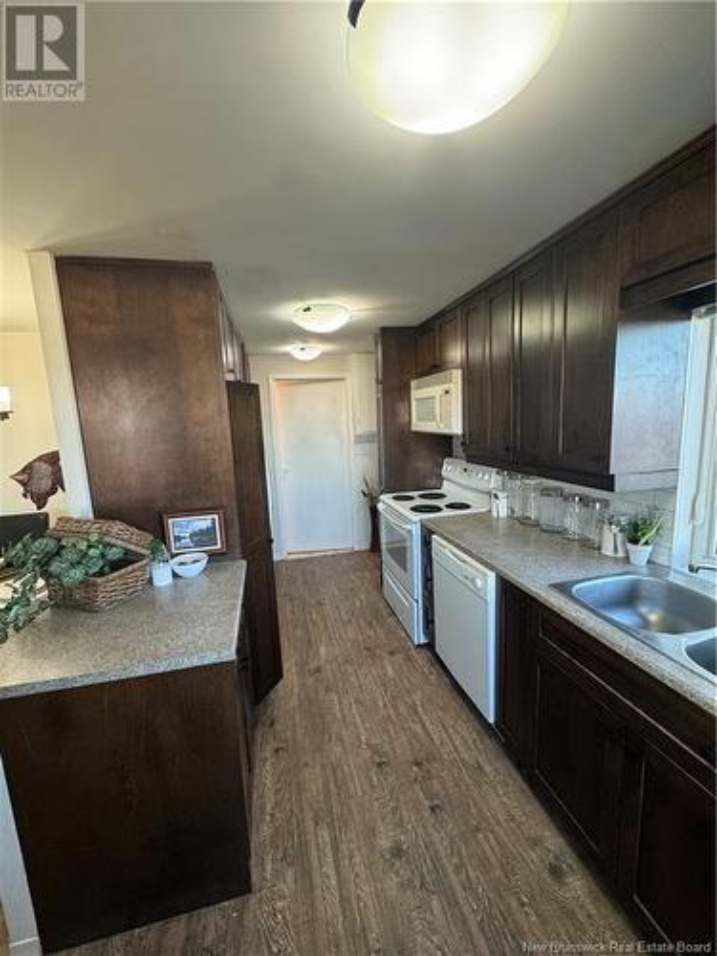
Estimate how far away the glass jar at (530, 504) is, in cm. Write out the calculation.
Edges: (530, 479), (528, 524)
True size ≈ 28.1 cm
Size in the image = √((530 − 528)² + (524 − 479)²) = 45 px
Focal length ≈ 410 px
Distance = focal length × true size ÷ size in the image = 410 × 28.1 ÷ 45 = 256.0 cm
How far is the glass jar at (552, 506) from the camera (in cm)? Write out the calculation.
Edges: (551, 486), (550, 532)
True size ≈ 26.1 cm
Size in the image = √((551 − 550)² + (532 − 486)²) = 46 px
Distance = focal length × true size ÷ size in the image = 410 × 26.1 ÷ 46 = 232.6 cm
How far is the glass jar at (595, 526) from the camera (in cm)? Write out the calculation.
Edges: (600, 498), (593, 547)
True size ≈ 24.9 cm
Size in the image = √((600 − 593)² + (547 − 498)²) = 49 px
Distance = focal length × true size ÷ size in the image = 410 × 24.9 ÷ 49 = 208.3 cm
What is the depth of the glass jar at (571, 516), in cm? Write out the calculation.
Edges: (573, 493), (571, 539)
True size ≈ 24.5 cm
Size in the image = √((573 − 571)² + (539 − 493)²) = 46 px
Distance = focal length × true size ÷ size in the image = 410 × 24.5 ÷ 46 = 218.4 cm
